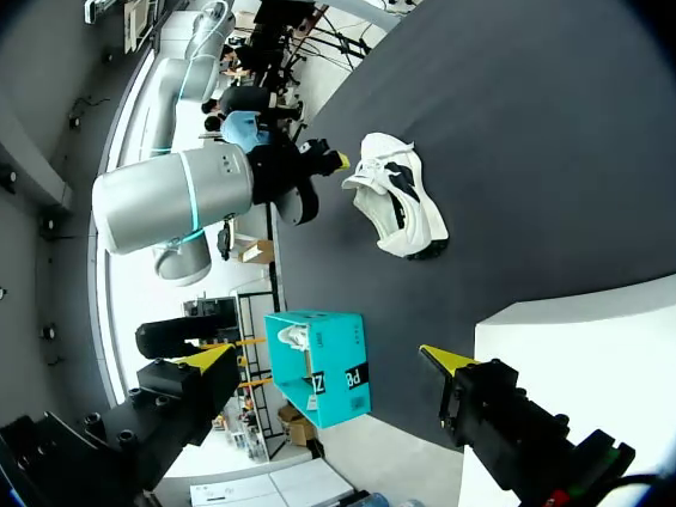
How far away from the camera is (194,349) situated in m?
1.833

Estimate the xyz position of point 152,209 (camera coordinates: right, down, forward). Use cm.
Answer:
(-18.5, -4.4, 20.1)

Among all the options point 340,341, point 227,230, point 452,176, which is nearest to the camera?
point 452,176

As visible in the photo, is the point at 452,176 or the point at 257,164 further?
the point at 452,176

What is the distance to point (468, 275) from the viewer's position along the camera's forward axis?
0.379 m

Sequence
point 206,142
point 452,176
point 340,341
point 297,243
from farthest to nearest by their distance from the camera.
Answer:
point 206,142 → point 297,243 → point 340,341 → point 452,176

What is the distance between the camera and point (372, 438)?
1.766 meters

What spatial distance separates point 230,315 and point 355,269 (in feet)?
8.048

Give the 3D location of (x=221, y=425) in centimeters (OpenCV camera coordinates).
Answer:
(-159.8, 241.1, 266.1)

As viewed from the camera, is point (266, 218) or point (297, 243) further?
point (266, 218)

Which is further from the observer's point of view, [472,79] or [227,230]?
[227,230]

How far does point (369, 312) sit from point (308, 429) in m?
3.129

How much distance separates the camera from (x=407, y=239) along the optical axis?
40.5 centimetres

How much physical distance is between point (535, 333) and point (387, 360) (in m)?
0.430

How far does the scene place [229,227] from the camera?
2918mm

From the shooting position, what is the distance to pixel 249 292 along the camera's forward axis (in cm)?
331.9

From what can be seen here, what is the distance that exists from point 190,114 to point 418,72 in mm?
4204

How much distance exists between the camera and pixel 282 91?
3172mm

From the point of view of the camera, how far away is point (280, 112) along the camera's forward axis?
270.5cm

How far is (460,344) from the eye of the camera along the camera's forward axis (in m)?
0.387

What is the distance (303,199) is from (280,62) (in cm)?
379.9

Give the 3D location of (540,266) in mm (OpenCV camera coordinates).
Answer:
(283, 17, 269)

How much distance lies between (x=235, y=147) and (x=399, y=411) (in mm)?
622
